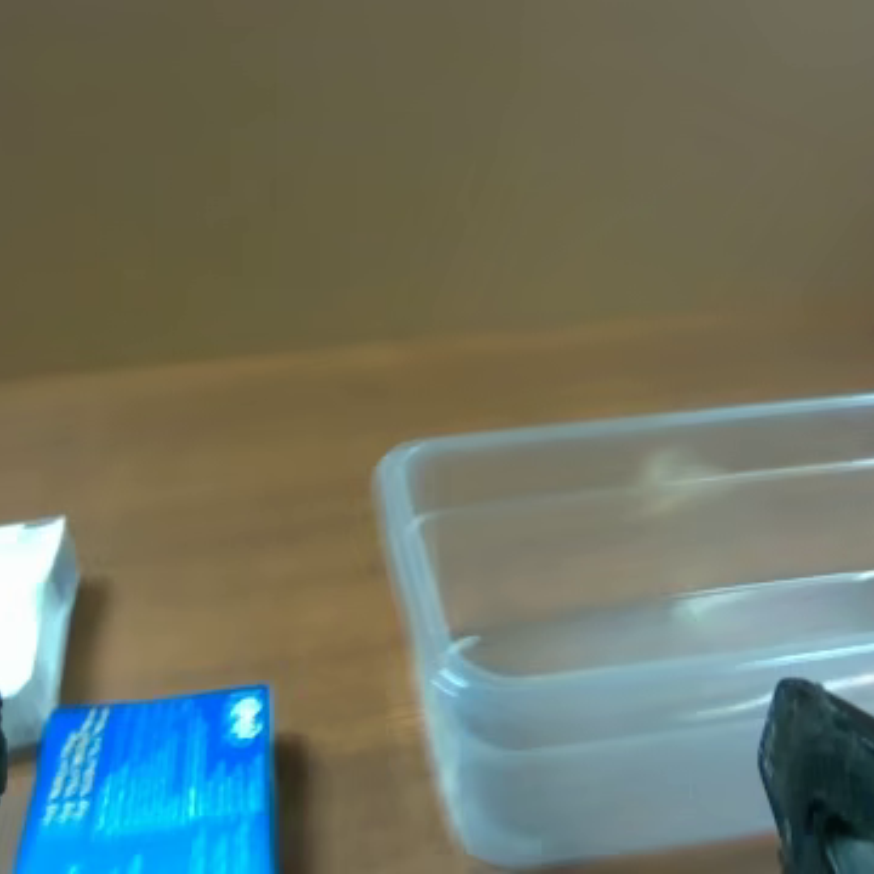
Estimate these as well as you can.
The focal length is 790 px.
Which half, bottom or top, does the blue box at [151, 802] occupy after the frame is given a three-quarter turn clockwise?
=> Bottom.
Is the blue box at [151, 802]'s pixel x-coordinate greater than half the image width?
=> No.
